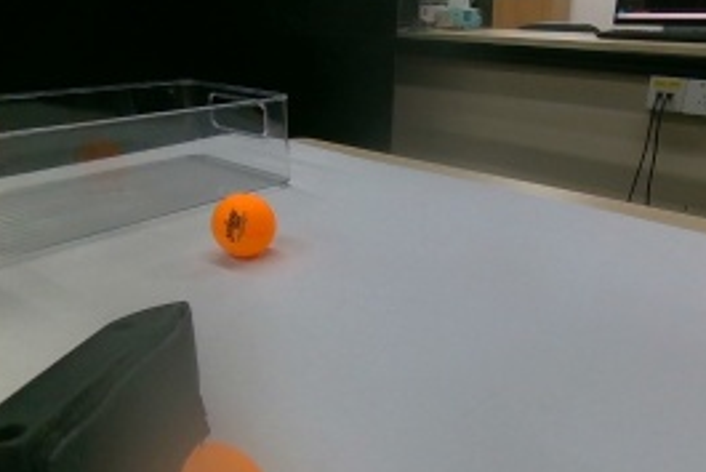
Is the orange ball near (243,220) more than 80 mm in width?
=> No
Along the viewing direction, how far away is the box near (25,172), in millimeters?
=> ~347 mm
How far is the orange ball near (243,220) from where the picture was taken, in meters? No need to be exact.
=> ~0.35 m
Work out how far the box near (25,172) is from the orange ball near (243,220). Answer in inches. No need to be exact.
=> ~5 in
